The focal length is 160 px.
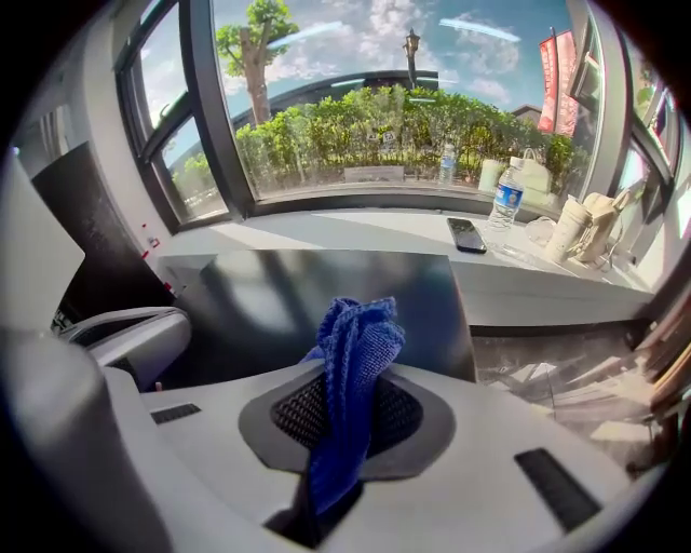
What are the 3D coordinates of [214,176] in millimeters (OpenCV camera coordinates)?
(-608, -456, 528)

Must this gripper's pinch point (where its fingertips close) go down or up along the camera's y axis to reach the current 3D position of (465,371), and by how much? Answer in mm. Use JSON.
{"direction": "down", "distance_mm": 19}

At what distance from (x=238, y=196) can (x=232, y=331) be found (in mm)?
757

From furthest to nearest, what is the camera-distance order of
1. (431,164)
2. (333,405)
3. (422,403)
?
1. (431,164)
2. (333,405)
3. (422,403)

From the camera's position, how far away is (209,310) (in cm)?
17.8

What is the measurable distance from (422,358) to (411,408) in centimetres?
6.6

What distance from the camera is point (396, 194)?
0.535 metres

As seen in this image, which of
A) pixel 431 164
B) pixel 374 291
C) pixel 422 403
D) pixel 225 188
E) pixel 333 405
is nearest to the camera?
pixel 422 403

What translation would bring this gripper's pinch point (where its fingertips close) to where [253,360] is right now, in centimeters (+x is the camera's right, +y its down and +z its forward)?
(-8.4, 2.3, 2.3)

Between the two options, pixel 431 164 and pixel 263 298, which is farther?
pixel 431 164

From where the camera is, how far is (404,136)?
45.3 cm

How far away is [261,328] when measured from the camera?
153mm

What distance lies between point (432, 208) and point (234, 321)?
64.1 cm

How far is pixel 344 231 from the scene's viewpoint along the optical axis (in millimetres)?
473

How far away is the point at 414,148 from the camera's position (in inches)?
18.70

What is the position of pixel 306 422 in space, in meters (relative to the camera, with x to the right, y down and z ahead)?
(-0.024, 0.076, 0.068)

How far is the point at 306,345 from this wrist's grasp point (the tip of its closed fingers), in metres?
0.046

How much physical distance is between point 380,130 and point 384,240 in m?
0.424

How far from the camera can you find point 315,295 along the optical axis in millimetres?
178

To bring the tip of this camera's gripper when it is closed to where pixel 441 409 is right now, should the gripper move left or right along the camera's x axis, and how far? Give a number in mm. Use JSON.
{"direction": "right", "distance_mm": 42}

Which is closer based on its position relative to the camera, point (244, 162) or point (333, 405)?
point (333, 405)

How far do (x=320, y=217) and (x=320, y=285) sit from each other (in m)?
0.454

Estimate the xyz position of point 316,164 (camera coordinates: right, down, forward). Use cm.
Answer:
(-14.0, -46.8, 58.3)

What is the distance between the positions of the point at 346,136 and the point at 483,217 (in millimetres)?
577

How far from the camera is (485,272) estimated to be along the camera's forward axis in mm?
330

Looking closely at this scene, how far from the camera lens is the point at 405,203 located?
1.790ft

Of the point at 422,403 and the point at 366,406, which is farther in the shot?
the point at 366,406
